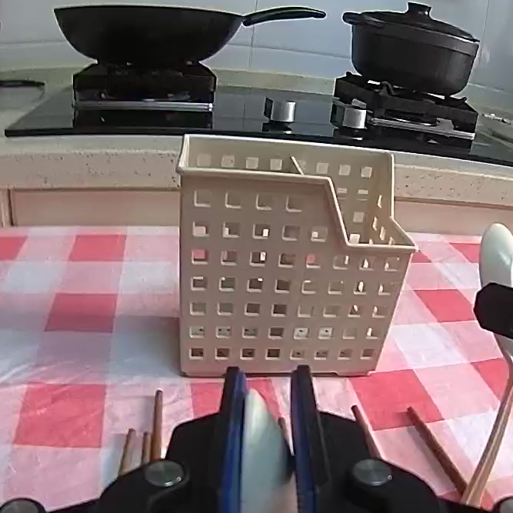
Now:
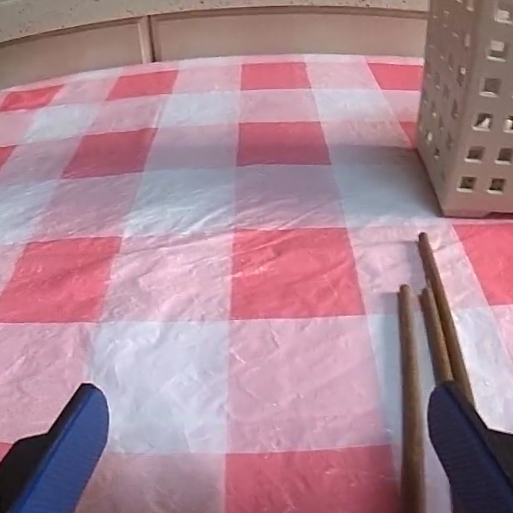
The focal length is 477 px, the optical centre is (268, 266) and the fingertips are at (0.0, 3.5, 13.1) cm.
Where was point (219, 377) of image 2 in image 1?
out of view
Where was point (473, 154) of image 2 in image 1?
[196, 332]
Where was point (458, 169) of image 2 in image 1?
[186, 343]
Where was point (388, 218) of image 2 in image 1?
[141, 377]
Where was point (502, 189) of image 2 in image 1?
[228, 356]
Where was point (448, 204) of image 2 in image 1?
[186, 367]
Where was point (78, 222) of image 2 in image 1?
out of view
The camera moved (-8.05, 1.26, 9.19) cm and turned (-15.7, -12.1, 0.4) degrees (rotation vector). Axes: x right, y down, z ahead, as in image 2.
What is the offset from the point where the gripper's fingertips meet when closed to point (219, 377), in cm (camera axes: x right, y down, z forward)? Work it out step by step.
Match in image 1: out of view, so can't triangulate
Depth: about 17.3 cm
Right of the camera = (x - centre x) * depth / focal length = (219 - 268) * 17.3 / 477 = -1.8 cm
Down from the camera = (y - centre y) * depth / focal length = (377 - 266) * 17.3 / 477 = 4.0 cm
From the fingertips = (right, down, depth) - fingertips = (-1.8, 4.0, 17.3) - (0.0, 3.5, 13.1) = (-1.8, 0.5, 4.2) cm
If I closed now, would that point be between the fingertips? no
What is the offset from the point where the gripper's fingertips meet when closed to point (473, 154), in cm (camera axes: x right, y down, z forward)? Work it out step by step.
Match in image 1: (196, 332)
Lens distortion: too large to triangulate
Depth: about 21.3 cm
Right of the camera: about 10.0 cm
Down from the camera: about -5.4 cm
From the fingertips = (right, down, depth) - fingertips = (10.0, -5.4, 21.3) - (0.0, 3.5, 13.1) = (10.0, -8.9, 8.2) cm
If I closed now, would that point be between the fingertips? no
